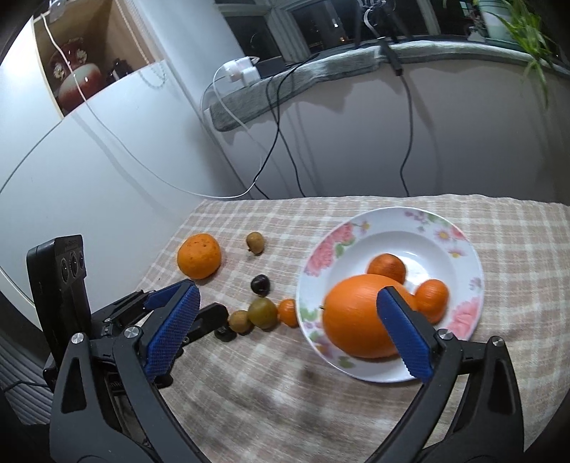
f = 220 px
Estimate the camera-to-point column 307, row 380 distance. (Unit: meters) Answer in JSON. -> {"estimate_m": 0.164}
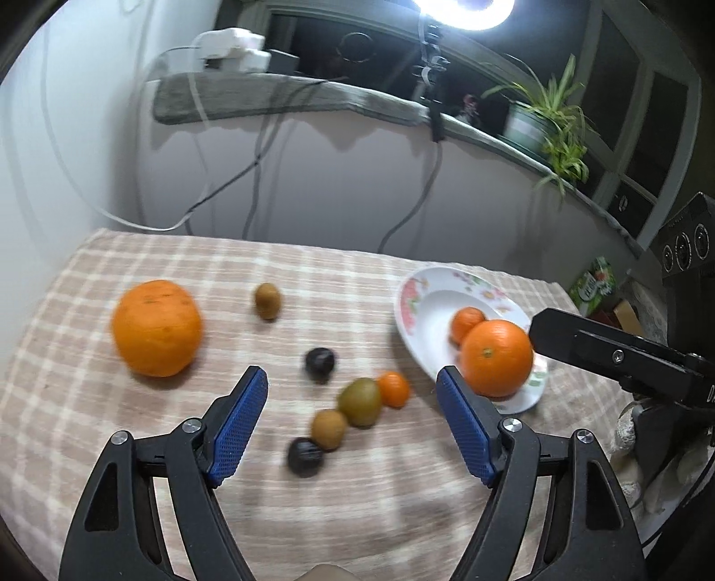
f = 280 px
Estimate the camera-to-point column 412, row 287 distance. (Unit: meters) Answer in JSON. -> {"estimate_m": 0.267}
